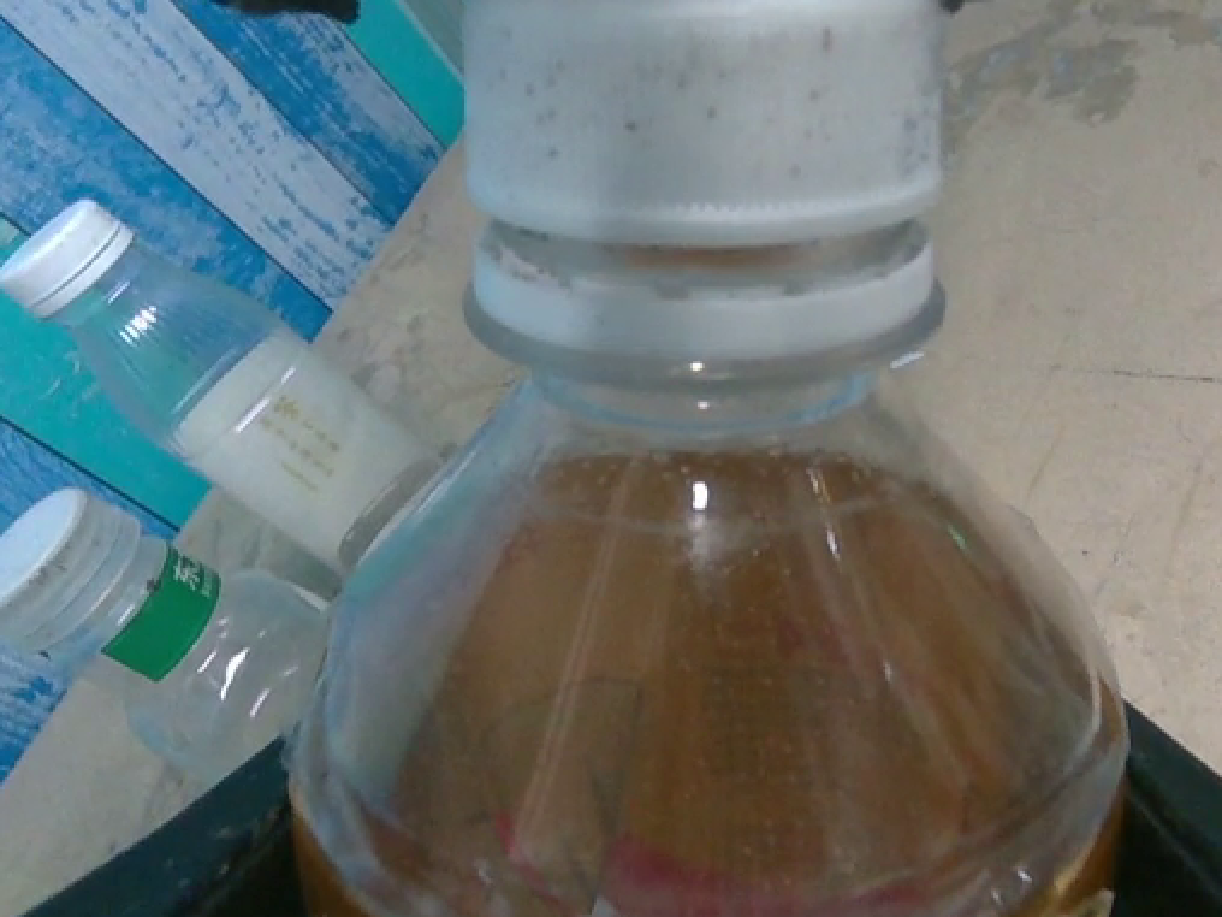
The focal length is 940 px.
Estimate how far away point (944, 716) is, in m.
0.063
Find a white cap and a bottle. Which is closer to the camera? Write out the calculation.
White cap: pixel (85, 239), depth ≈ 29.8 cm
Bottle: pixel (703, 660), depth ≈ 6.3 cm
Depths: 6.3 < 29.8
Answer: bottle
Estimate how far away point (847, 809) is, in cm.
6.0
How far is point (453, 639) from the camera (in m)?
0.067
